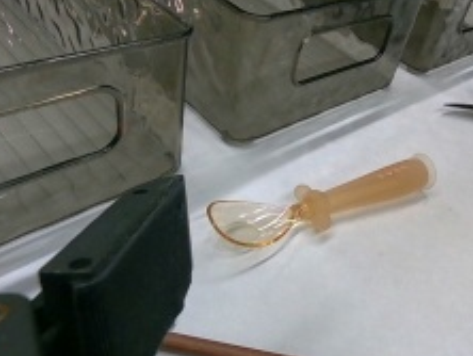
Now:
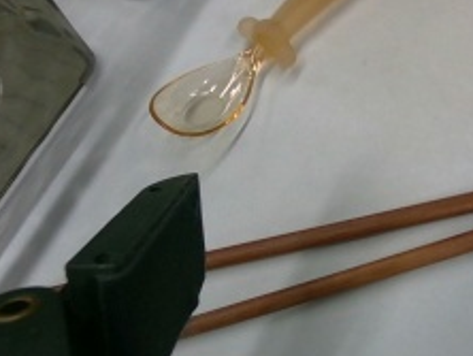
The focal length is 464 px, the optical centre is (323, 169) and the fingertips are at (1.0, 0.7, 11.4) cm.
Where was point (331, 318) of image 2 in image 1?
out of view
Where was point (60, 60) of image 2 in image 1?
[157, 156]
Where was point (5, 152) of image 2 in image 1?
[78, 194]
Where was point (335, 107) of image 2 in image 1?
[345, 275]
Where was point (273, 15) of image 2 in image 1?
[325, 191]
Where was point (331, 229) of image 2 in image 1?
out of view
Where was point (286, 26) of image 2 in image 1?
[331, 202]
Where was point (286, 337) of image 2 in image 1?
out of view
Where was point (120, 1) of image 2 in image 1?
[216, 142]
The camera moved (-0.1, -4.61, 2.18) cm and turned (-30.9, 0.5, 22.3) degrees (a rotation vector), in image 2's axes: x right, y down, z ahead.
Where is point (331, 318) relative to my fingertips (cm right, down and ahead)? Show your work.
Match in image 1: out of view, so can't triangulate
Depth by eye ~ 15.1 cm
Right of the camera = (x - centre x) * depth / focal length = (331 - 323) * 15.1 / 464 = 0.3 cm
Down from the camera = (y - centre y) * depth / focal length = (318 - 169) * 15.1 / 464 = 4.8 cm
From the fingertips = (right, down, depth) - fingertips = (0.3, 4.8, 15.1) - (1.0, 0.7, 11.4) = (-0.7, 4.1, 3.7) cm
Would the fingertips close on that exact spot? no
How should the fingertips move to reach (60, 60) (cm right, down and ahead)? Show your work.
Match in image 1: (157, 156)
Lens distortion: small
Corrected for the turn = (157, 156) rotated by (30.9, -0.5, -22.3) degrees = (85, -37)
Disparity in y = -37 - 60 = -97 px
Pixels from centre = -37 - 169 = -206 px
Depth = (focal length * move down - pixels from centre * move ahead) / disparity = (464 * (-4.61) - (-206) * 2.18) / (-97) = (-2139.04 - (-449.08)) / (-97) = -1689.96 / (-97) = 17.4 cm
Right of the camera = (x - centre x) * depth / focal length = (60 - 323) * 17.4 / 464 = -9.9 cm
Down from the camera = (y - centre y) * depth / focal length = (60 - 169) * 17.4 / 464 = -4.1 cm
From the fingertips = (right, down, depth) - fingertips = (-9.9, -4.1, 17.4) - (1.0, 0.7, 11.4) = (-10.9, -4.8, 6.0) cm
Would the fingertips close on that exact spot? no
